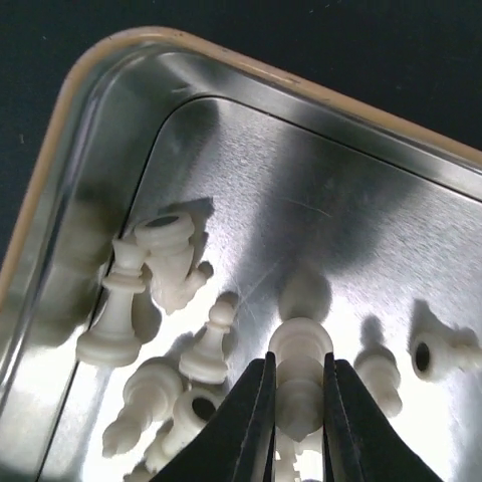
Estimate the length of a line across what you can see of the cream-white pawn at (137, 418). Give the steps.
True size ≈ 3.2 cm
Edges: (121, 453), (165, 364)
Apparent size = sqrt((165 - 121)^2 + (453 - 364)^2) = 99 px
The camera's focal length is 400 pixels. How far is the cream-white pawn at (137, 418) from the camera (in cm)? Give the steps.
Distance from the camera = focal length * true size / apparent size = 400 * 3.2 / 99 = 12.9 cm
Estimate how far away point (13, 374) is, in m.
0.096
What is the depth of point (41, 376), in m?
0.116
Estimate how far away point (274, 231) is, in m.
0.132
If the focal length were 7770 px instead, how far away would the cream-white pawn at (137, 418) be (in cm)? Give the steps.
Distance from the camera = focal length * true size / apparent size = 7770 * 3.2 / 99 = 251.2 cm
